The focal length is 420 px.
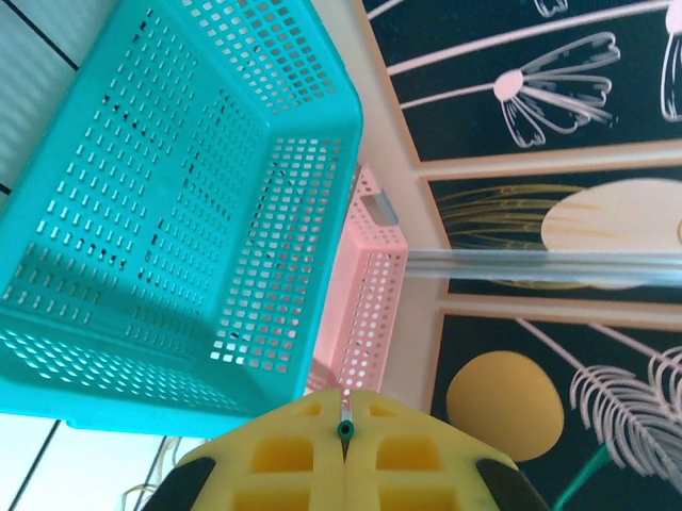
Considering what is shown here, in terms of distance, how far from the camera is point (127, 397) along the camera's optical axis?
0.727ft

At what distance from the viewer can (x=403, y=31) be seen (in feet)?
1.517

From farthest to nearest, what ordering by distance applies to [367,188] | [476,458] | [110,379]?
[367,188], [110,379], [476,458]

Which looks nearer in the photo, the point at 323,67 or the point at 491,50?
the point at 323,67

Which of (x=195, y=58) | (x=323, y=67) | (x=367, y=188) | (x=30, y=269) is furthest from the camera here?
(x=367, y=188)

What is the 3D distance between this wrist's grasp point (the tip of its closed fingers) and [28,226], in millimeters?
265

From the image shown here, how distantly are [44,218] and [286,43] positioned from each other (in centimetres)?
25.3

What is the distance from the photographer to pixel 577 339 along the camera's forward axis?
69.8 centimetres

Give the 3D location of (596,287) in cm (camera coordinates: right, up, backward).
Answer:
(44.6, -5.2, -72.5)

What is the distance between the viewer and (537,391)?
684mm

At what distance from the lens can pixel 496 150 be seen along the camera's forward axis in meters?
0.579

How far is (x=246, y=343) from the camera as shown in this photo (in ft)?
1.275

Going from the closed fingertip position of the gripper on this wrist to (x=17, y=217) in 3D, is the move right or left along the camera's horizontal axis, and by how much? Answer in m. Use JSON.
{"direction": "left", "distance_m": 0.198}

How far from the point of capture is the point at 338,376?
0.615m

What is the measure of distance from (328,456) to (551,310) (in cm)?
77.3

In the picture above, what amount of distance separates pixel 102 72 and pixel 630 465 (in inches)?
30.52

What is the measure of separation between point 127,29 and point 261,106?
15.8 centimetres

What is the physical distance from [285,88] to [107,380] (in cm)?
32.7

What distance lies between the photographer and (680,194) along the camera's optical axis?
562 millimetres

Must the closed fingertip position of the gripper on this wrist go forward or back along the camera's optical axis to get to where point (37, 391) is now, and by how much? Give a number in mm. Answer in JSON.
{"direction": "forward", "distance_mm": 85}

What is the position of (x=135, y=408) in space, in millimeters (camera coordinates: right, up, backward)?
(-107, -80, -221)

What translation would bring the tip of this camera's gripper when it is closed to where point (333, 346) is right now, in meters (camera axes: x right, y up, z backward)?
(-0.010, -0.098, -0.537)

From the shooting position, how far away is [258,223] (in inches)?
17.21

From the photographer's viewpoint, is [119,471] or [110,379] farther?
[119,471]

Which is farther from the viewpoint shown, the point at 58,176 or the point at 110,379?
the point at 58,176

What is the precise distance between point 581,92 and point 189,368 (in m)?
0.508

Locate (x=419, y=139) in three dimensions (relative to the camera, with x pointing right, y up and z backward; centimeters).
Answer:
(11.4, 16.8, -59.8)
